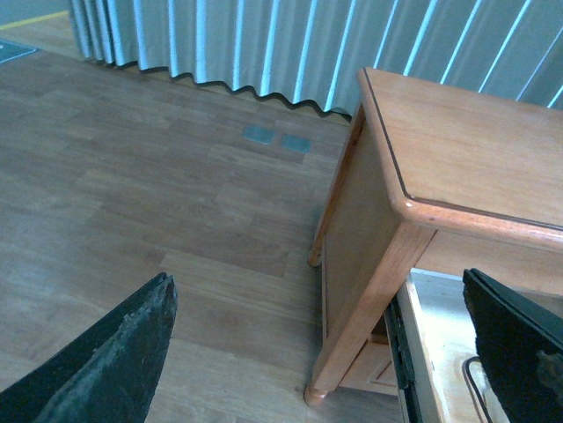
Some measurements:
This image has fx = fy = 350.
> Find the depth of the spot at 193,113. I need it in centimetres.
161.1 cm
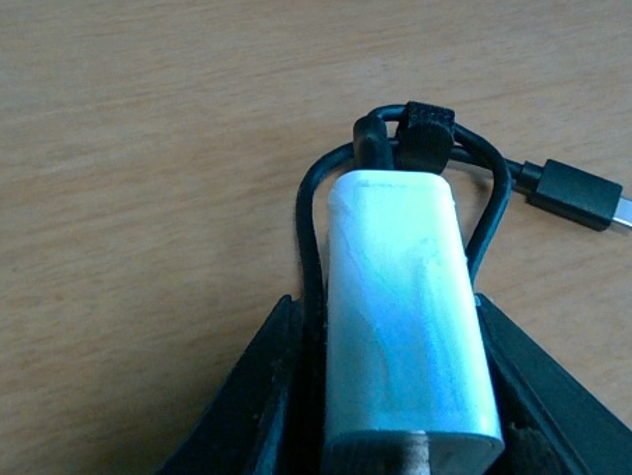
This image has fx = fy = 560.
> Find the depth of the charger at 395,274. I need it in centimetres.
8.6 cm
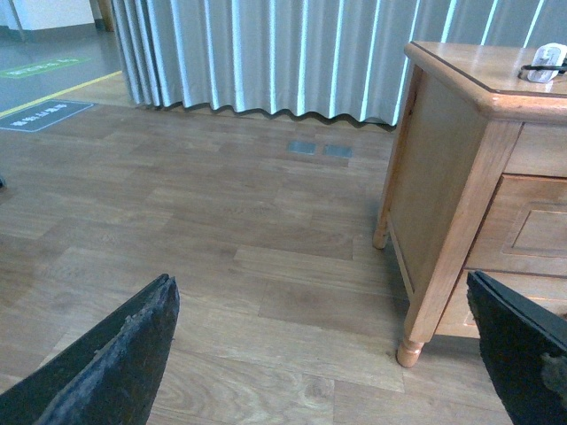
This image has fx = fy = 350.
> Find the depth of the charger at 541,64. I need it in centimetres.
40.7 cm
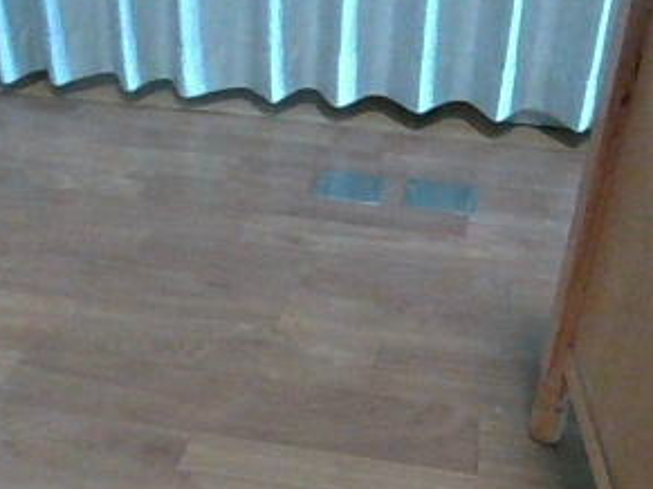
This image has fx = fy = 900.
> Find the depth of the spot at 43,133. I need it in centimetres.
185.7 cm
